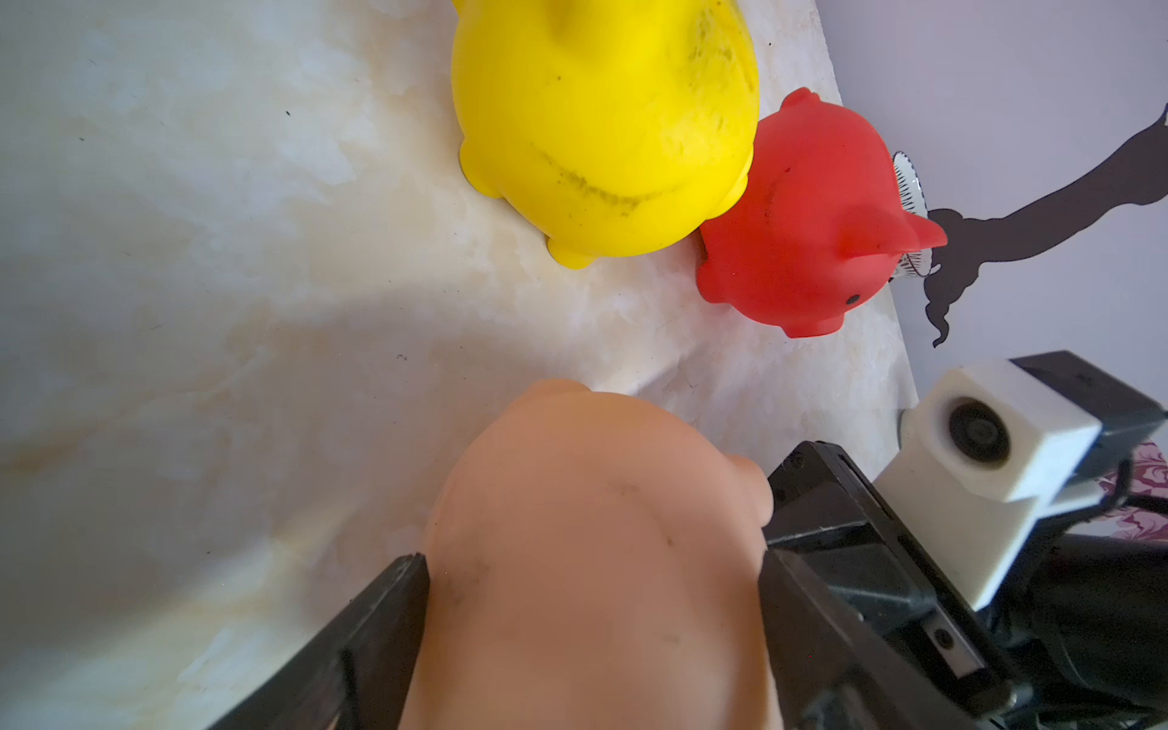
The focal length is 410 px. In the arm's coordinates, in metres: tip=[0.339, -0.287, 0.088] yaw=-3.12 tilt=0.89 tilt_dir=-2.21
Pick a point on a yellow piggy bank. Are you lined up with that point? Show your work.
Yellow piggy bank: at (606, 95)
Going straight down, the gripper lands at: (588, 581)
Offset right in the picture ≈ 0.002 m
Offset up in the picture ≈ 0.118 m
Picture right, in the arm's axes = (cos(yaw), sin(yaw)) = (cos(-3.12), sin(-3.12)) = (-1.000, -0.022)
Picture up, in the arm's axes = (-sin(yaw), cos(yaw)) = (0.022, -1.000)
Move = offset right * picture right + offset up * picture up = 0.002 * (-1.000, -0.022) + 0.118 * (0.022, -1.000) = (0.001, -0.118) m
Goal = tip + move = (0.339, -0.287) + (0.001, -0.118) = (0.340, -0.405) m
Distance to move = sqrt(0.001^2 + (-0.118)^2) = 0.118 m
Lined up (within 0.02 m)? 0.118 >= 0.02, so no
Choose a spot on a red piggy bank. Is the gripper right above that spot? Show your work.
Red piggy bank: at (809, 244)
Going straight down, the gripper lands at: (588, 581)
Offset right in the picture ≈ 0.143 m
Offset up in the picture ≈ 0.119 m
Picture right, in the arm's axes = (cos(yaw), sin(yaw)) = (cos(-3.12), sin(-3.12)) = (-1.000, -0.022)
Picture up, in the arm's axes = (-sin(yaw), cos(yaw)) = (0.022, -1.000)
Move = offset right * picture right + offset up * picture up = 0.143 * (-1.000, -0.022) + 0.119 * (0.022, -1.000) = (-0.140, -0.122) m
Goal = tip + move = (0.339, -0.287) + (-0.140, -0.122) = (0.199, -0.409) m
Distance to move = sqrt((-0.140)^2 + (-0.122)^2) = 0.186 m
Lined up (within 0.02 m)? 0.186 >= 0.02, so no
